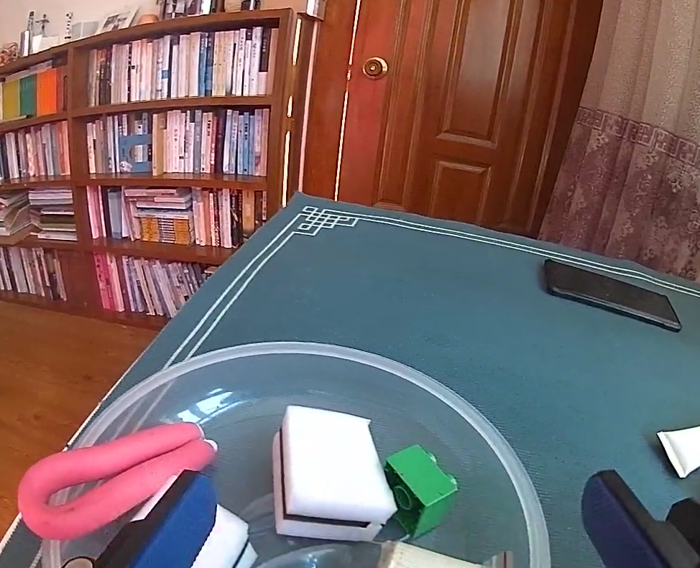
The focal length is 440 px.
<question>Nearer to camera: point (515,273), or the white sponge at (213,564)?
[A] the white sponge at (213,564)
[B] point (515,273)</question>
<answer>A</answer>
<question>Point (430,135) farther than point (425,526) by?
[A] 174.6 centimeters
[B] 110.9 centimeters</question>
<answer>B</answer>
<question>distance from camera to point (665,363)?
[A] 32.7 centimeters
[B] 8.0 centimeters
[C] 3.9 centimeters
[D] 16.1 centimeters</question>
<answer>A</answer>
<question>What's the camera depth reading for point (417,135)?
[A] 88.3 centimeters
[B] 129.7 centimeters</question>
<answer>B</answer>
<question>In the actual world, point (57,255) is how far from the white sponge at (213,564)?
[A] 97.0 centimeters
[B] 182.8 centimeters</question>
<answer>B</answer>
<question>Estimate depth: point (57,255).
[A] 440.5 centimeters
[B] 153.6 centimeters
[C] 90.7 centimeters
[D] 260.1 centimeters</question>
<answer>B</answer>
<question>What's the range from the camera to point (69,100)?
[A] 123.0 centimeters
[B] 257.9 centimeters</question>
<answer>A</answer>
